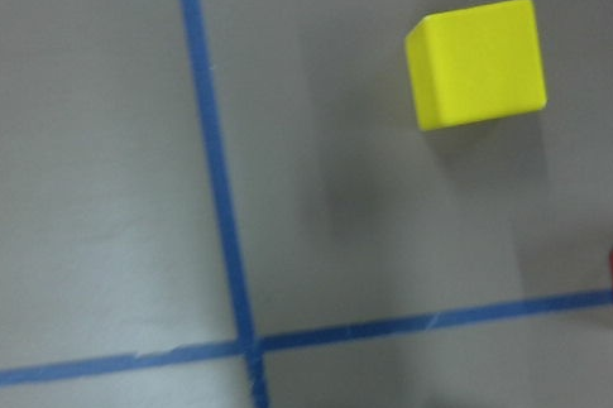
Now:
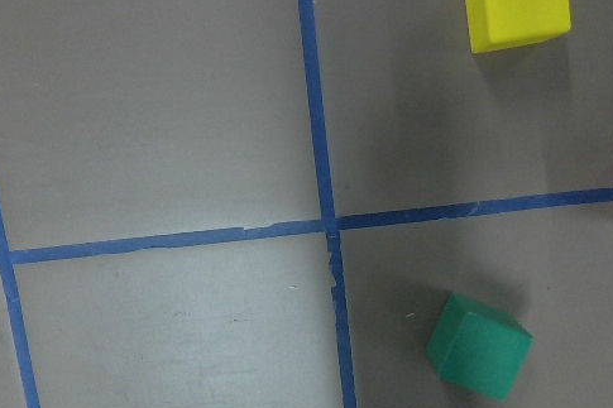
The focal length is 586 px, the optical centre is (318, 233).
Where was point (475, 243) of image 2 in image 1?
[435, 363]
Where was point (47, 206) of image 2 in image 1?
out of view
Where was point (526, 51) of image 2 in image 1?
[489, 123]
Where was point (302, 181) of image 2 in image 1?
[211, 293]
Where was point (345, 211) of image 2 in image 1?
[268, 329]
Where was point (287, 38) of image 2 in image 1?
[184, 113]
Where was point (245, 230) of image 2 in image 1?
[139, 357]
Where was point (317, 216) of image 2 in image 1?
[233, 336]
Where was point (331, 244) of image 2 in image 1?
[253, 370]
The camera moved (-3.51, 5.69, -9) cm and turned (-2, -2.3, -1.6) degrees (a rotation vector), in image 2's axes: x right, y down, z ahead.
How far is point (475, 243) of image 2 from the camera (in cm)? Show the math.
Same point in image 1: (435, 363)
Lens distortion: small
Corrected for the turn = (435, 363) rotated by (2, 2.3, 1.6) degrees = (455, 346)
Disparity in y = 346 - 243 = 103 px
Pixels from centre = 346 - 233 = 113 px
Depth = (focal length * move down - pixels from centre * move ahead) / disparity = (586 * 5.69 - 113 * (-9)) / 103 = (3334.34 - (-1017)) / 103 = 4351.34 / 103 = 42.2 cm
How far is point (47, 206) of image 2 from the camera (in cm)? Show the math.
Same point in image 1: out of view, so can't triangulate
Estimated depth ≈ 41.7 cm
